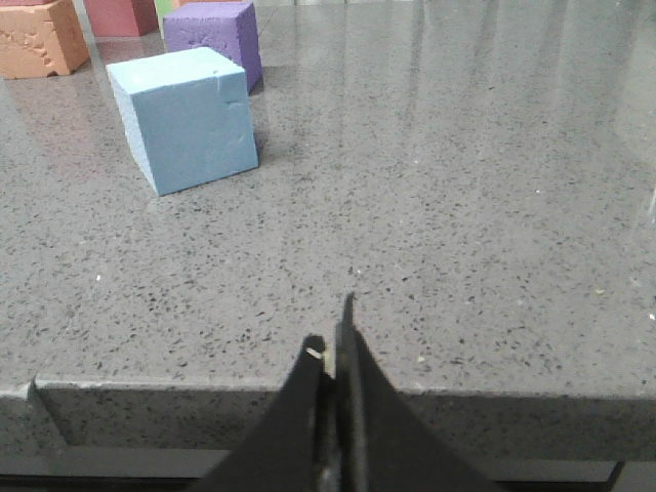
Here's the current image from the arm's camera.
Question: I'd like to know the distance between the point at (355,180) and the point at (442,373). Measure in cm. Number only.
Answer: 14.0

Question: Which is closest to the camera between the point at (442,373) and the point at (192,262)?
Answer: point at (442,373)

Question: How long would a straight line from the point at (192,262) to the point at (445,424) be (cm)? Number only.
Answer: 12.9

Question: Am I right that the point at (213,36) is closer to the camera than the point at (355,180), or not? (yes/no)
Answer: no

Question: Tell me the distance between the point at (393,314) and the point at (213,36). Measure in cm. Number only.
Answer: 28.4

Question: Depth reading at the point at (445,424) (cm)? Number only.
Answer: 17.5

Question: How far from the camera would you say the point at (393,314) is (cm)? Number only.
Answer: 19.9

